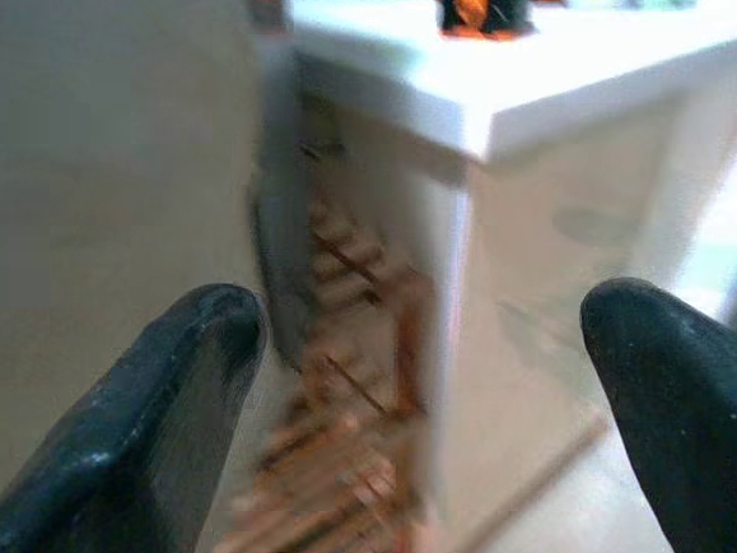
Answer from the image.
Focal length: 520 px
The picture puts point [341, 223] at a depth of 52.3 centimeters.
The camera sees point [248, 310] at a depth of 9.1 centimeters.
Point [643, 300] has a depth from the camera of 8.3 centimeters.
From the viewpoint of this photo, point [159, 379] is 6.6 centimeters away.
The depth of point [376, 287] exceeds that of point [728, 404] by 41.5 centimeters.
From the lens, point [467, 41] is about 48.4 centimeters away.
